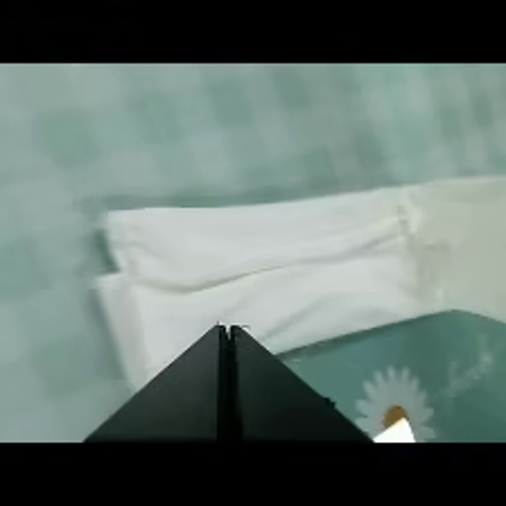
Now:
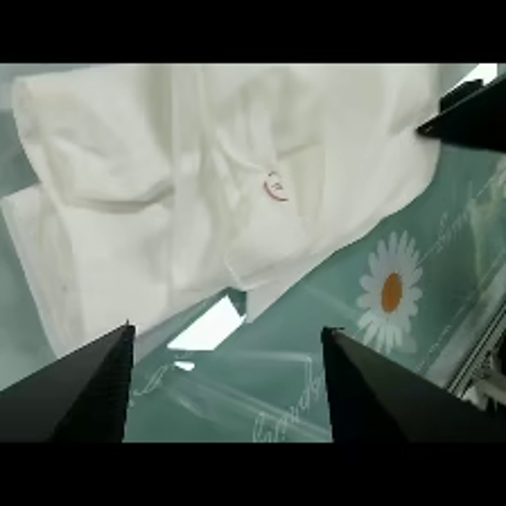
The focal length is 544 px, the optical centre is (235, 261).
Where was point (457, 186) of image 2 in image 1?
[469, 337]
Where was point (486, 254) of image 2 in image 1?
out of view
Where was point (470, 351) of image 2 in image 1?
out of view
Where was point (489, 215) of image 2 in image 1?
out of view
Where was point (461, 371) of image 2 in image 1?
out of view
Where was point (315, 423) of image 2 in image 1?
out of view
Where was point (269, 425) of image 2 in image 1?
out of view
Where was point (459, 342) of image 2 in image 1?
out of view
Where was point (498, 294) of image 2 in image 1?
out of view
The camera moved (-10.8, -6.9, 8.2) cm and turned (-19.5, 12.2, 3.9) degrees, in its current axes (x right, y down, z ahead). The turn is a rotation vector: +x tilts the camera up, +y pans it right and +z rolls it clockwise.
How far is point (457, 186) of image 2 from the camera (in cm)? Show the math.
Same point in image 1: (469, 337)
Lens distortion: small
Corrected for the turn = (469, 337) rotated by (19.5, -12.2, -3.9) degrees = (341, 139)
Parallax in x = 341 - 457 = -116 px
Pixels from centre = 341 - 235 = 106 px
Depth = (focal length · move right - pixels from centre · move ahead) / parallax = (544 · (-10.8) - 106 · 8.2) / (-116) = (-5875.2 - 869.2) / (-116) = -6744.4 / (-116) = 58.1 cm
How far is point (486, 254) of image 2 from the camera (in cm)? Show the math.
Same point in image 1: out of view, so can't triangulate
Estimated depth ≈ 67.2 cm
